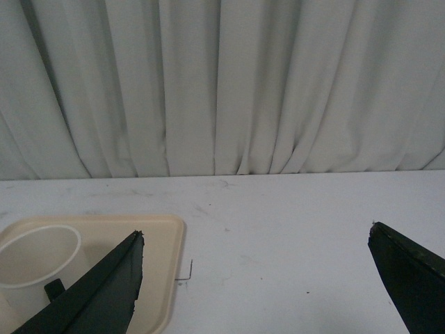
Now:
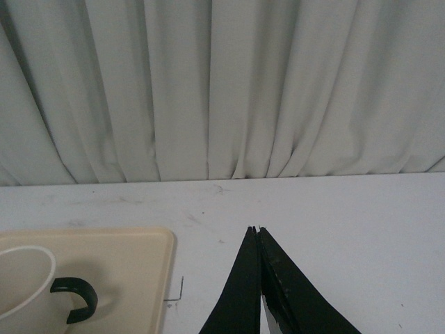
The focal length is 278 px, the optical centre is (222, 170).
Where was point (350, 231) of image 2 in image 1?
[347, 222]
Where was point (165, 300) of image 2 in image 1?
[176, 279]
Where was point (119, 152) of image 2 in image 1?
[132, 148]
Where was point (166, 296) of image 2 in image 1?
[177, 276]
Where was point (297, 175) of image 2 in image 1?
[299, 172]
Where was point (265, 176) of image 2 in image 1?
[268, 172]
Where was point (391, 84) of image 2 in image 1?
[385, 86]
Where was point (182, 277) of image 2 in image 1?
[191, 260]
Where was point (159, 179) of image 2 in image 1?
[168, 175]
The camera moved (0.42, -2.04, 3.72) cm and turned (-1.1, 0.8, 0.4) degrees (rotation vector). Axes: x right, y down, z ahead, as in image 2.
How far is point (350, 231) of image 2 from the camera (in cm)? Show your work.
In image 1: (347, 222)
Lens distortion: small
With the camera's turn undone = (347, 222) rotated by (1.1, -0.8, -0.4) degrees = (342, 215)
Parallax in y = 215 − 231 = -16 px
Pixels from centre = 215 − 170 = 45 px
Depth = (focal length × move down − pixels from centre × move ahead) ÷ parallax = (278 × (-2.04) − 45 × 3.72) ÷ (-16) = (-567.12 − 167.4) ÷ (-16) = -734.52 ÷ (-16) = 45.9 cm
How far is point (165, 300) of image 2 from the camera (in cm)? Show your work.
In image 1: (176, 279)
Lens distortion: small
With the camera's turn undone = (176, 279) rotated by (1.1, -0.8, -0.4) degrees = (173, 273)
Parallax in y = 273 − 300 = -27 px
Pixels from centre = 273 − 170 = 103 px
Depth = (focal length × move down − pixels from centre × move ahead) ÷ parallax = (278 × (-2.04) − 103 × 3.72) ÷ (-27) = (-567.12 − 383.16) ÷ (-27) = -950.28 ÷ (-27) = 35.2 cm
